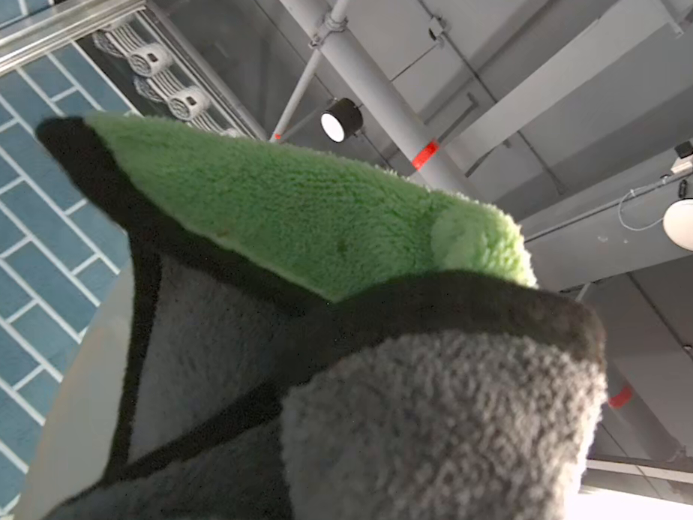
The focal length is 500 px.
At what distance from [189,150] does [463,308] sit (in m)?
0.047

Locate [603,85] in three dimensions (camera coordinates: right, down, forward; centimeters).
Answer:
(121.2, -76.5, 215.5)

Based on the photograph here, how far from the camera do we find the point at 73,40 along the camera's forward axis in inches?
30.25

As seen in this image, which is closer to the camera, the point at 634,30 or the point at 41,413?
the point at 41,413

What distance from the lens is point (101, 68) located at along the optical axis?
774 mm

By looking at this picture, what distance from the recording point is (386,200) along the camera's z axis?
3.01 inches

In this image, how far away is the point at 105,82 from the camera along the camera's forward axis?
77.2 cm

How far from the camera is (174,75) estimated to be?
2.638 ft

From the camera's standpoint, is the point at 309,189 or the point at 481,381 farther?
the point at 309,189

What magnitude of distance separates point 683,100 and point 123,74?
216.1cm

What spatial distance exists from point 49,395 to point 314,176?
69.9cm

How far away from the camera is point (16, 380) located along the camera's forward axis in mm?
668

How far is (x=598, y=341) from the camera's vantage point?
64 millimetres

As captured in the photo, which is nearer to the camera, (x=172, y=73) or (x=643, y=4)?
(x=172, y=73)

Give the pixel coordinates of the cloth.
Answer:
[394, 453]

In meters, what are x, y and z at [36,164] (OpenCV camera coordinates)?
(-0.386, -0.118, 0.724)

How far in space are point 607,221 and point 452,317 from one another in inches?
91.30

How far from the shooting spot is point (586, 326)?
0.062 meters
